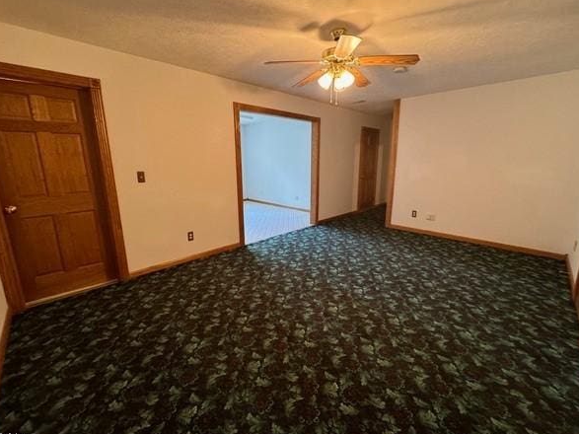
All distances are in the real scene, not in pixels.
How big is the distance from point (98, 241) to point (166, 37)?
80.6 inches

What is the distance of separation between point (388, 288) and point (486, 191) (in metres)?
2.41

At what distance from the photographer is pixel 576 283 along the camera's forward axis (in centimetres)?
239

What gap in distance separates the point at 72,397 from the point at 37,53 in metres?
2.52

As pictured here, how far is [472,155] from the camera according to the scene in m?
3.70

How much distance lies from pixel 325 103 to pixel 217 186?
2.63 m

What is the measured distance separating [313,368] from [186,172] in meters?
2.47

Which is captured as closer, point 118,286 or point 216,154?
point 118,286

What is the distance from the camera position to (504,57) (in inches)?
97.8

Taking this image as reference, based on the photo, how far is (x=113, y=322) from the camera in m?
2.07

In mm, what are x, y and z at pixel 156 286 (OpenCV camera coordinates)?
(-1370, 711, 2615)

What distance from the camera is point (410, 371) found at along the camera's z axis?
1600 mm

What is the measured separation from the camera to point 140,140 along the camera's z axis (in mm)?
2620

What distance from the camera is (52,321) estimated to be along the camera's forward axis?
2.08 meters

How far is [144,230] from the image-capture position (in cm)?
280

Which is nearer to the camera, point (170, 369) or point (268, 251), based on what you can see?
point (170, 369)

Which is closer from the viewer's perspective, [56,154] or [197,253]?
[56,154]

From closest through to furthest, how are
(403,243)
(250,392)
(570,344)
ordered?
1. (250,392)
2. (570,344)
3. (403,243)

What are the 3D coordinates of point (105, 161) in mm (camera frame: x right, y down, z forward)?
(-1779, -540, 2426)

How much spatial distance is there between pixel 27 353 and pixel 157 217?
4.90 feet

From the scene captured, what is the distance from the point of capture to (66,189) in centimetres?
235

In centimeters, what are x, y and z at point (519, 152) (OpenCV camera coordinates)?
(305, -86, 335)

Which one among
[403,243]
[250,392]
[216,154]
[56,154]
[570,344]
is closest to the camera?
[250,392]
